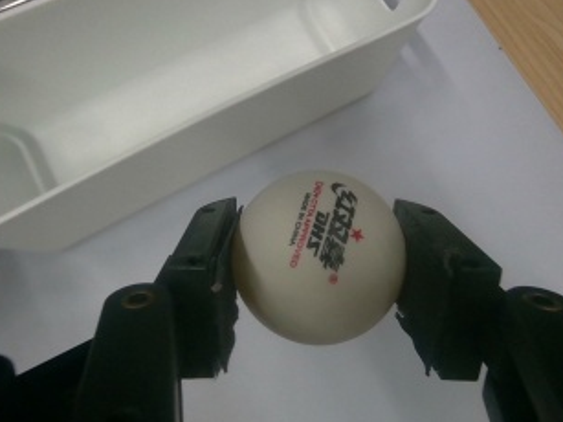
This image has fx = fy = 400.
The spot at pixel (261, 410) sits 10 inches from the camera.
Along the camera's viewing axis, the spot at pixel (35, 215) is 7 inches out.
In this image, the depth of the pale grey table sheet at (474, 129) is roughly 12 inches.
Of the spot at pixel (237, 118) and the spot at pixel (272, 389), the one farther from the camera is the spot at pixel (272, 389).
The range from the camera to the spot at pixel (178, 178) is 10 inches.
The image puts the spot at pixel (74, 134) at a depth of 11 inches.
